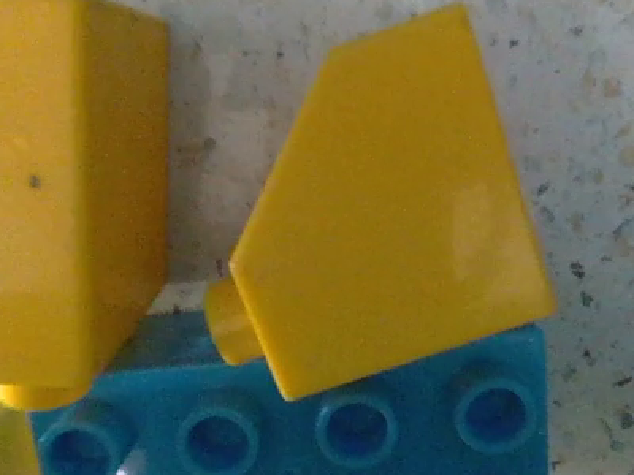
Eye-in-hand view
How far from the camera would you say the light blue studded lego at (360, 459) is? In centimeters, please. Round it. The depth is 7 cm.
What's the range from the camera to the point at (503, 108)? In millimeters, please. About 86 mm from the camera.
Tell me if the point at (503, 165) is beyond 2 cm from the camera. yes
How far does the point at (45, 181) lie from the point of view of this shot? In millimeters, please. Roughly 58 mm.
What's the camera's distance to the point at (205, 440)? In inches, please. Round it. About 3 in from the camera.
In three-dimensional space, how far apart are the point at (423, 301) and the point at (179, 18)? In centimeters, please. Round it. It's about 5 cm.
